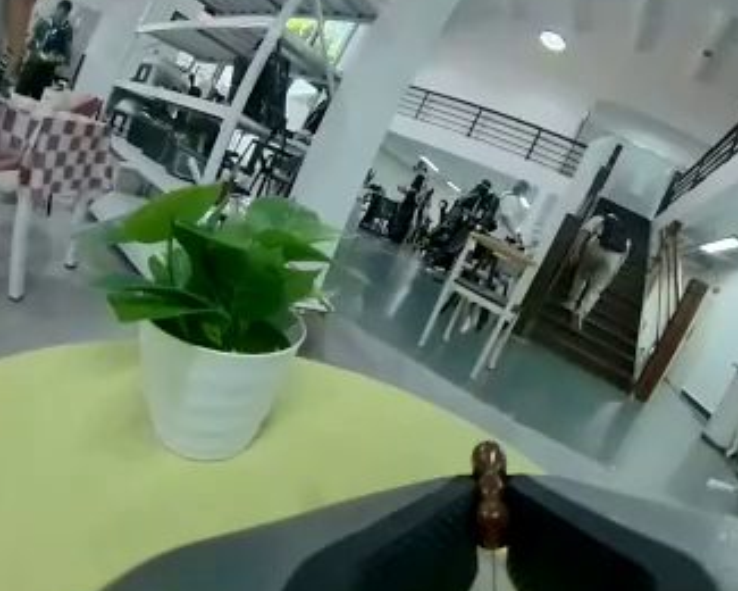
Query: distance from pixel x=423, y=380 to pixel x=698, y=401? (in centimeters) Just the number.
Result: 376.4
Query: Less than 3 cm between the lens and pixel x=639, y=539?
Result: no
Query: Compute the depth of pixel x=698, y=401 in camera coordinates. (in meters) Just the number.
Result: 2.687
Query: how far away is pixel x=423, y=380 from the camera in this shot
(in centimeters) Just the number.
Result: 157.2
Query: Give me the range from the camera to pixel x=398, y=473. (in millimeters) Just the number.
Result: 274
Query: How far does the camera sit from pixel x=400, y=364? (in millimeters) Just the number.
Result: 1634
